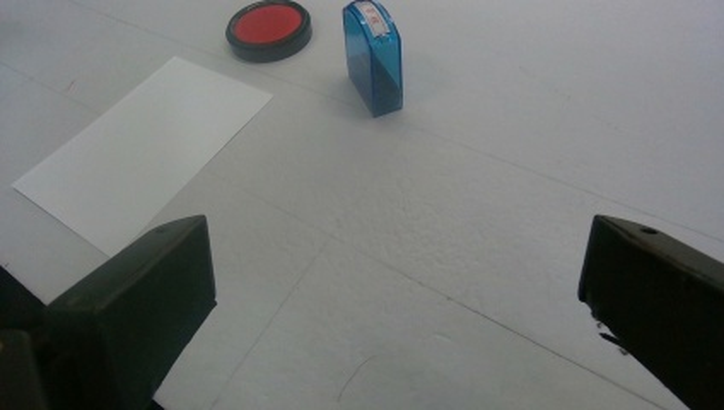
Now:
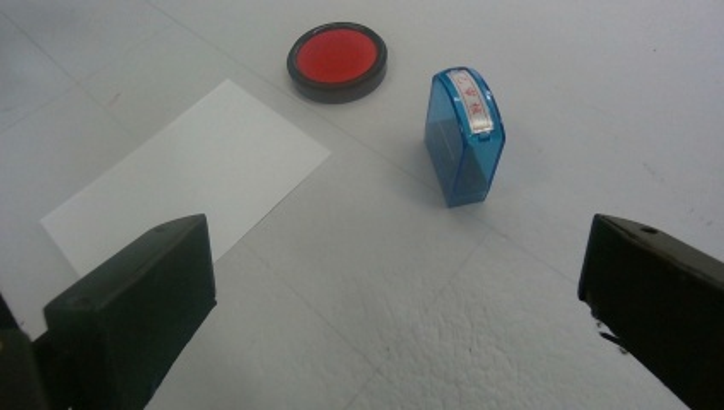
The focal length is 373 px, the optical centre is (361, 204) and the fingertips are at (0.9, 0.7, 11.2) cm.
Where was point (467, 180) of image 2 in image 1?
[383, 93]
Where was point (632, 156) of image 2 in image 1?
[511, 63]
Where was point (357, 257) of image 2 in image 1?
[304, 163]
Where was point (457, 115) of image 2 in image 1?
[365, 34]
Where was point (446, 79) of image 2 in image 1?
[353, 7]
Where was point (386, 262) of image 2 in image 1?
[329, 162]
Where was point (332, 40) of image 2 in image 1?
[263, 13]
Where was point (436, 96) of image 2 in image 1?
[347, 24]
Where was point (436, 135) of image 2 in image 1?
[356, 65]
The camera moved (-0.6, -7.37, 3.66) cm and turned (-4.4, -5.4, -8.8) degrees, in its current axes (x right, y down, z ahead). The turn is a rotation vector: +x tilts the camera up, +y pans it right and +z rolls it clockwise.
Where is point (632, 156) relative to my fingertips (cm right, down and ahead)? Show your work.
In image 1: (511, 63)
Lens distortion: small
Corrected for the turn = (511, 63) rotated by (4.4, 5.4, 8.8) degrees = (583, 51)
Shift in y = 51 - 156 = -105 px
Pixels from centre = 51 - 204 = -153 px
Depth = (focal length * move down - pixels from centre * move ahead) / shift = (373 * (-7.37) - (-153) * 3.66) / (-105) = (-2749.01 - (-559.98)) / (-105) = -2189.03 / (-105) = 20.8 cm
Right of the camera ~ 15.3 cm
Down from the camera ~ -2.7 cm
From the fingertips = (right, down, depth) - fingertips = (15.3, -2.7, 20.8) - (0.9, 0.7, 11.2) = (14.4, -3.4, 9.6) cm
If I closed now, would that point be between the fingertips? no
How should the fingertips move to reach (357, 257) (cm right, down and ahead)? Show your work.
In image 1: (304, 163)
Lens distortion: small
Corrected for the turn = (304, 163) rotated by (4.4, 5.4, 8.8) degrees = (348, 129)
Shift in y = 129 - 257 = -128 px
Pixels from centre = 129 - 204 = -75 px
Depth = (focal length * move down - pixels from centre * move ahead) / shift = (373 * (-7.37) - (-75) * 3.66) / (-128) = (-2749.01 - (-274.5)) / (-128) = -2474.51 / (-128) = 19.3 cm
Right of the camera = (x - centre x) * depth / focal length = (357 - 361) * 19.3 / 373 = -0.2 cm
Down from the camera = (y - centre y) * depth / focal length = (257 - 204) * 19.3 / 373 = 2.7 cm
From the fingertips = (right, down, depth) - fingertips = (-0.2, 2.7, 19.3) - (0.9, 0.7, 11.2) = (-1.1, 2.0, 8.1) cm
If I closed now, would that point be between the fingertips? no
